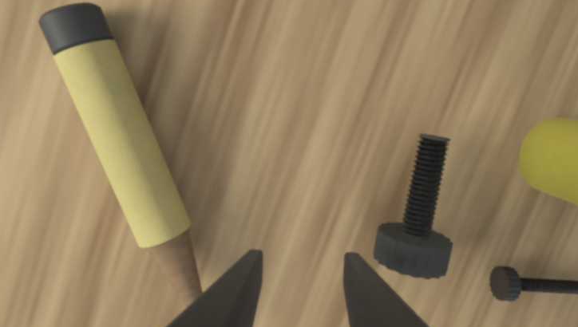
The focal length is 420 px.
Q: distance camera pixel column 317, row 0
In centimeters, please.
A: 13.1 cm
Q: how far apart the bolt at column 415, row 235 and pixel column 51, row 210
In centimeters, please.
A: 11.5 cm
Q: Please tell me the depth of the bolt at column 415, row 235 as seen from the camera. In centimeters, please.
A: 13.1 cm
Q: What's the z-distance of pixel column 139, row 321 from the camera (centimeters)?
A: 14.6 cm
